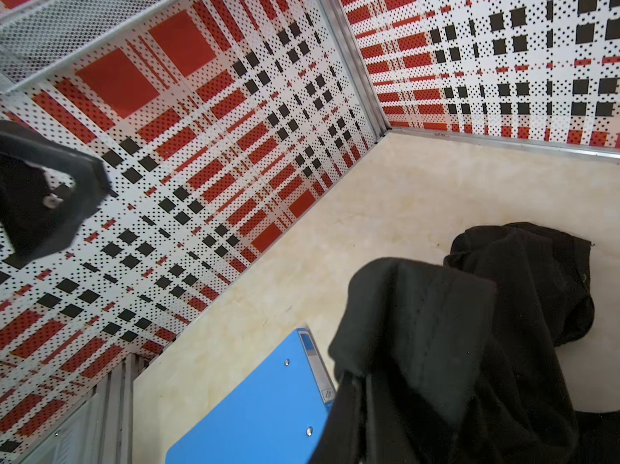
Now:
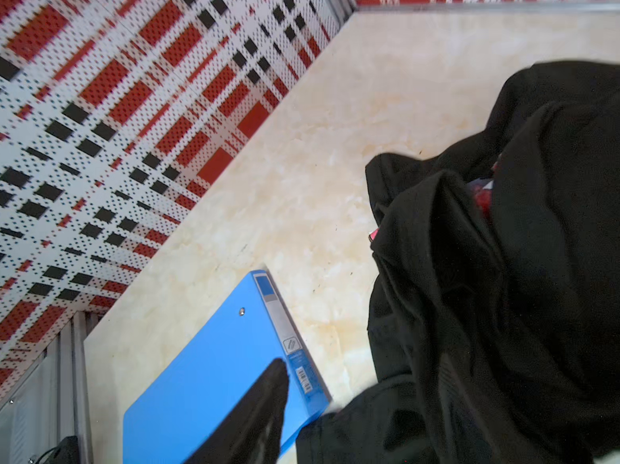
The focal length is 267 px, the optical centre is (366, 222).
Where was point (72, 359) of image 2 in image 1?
[120, 397]
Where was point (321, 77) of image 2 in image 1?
[360, 177]
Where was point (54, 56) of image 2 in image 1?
[180, 157]
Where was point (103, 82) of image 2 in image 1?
[205, 173]
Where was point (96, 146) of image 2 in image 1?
[186, 217]
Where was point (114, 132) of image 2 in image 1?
[202, 207]
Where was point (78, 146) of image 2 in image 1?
[175, 216]
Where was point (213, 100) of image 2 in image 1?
[275, 187]
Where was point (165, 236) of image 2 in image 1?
[215, 293]
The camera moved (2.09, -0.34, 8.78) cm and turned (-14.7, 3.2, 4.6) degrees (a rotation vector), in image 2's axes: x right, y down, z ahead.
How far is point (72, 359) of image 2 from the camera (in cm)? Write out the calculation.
In image 1: (120, 397)
Lens distortion: small, but non-square pixels can throw off triangulation
Depth by eye ~ 41.1 cm
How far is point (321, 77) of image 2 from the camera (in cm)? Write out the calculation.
In image 1: (360, 177)
Lens distortion: small, but non-square pixels can throw off triangulation
Depth by eye ~ 46.3 cm
